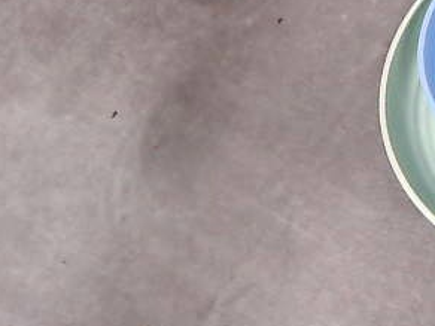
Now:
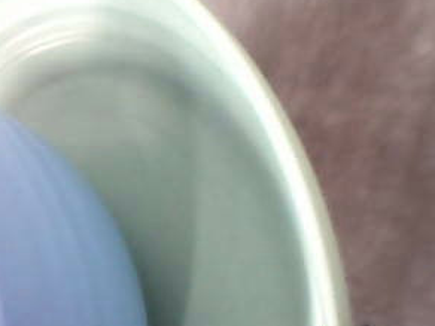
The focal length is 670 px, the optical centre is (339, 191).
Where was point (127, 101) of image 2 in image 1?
out of view
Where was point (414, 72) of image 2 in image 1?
out of view
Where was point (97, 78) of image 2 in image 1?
out of view
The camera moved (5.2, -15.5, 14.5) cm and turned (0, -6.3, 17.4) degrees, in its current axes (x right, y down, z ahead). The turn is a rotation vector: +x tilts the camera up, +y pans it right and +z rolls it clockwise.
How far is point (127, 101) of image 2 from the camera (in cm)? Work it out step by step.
Same point in image 1: out of view, so can't triangulate
Estimated depth ~ 16.9 cm
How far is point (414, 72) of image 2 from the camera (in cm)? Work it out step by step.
Same point in image 1: out of view, so can't triangulate
Estimated depth ~ 25.0 cm
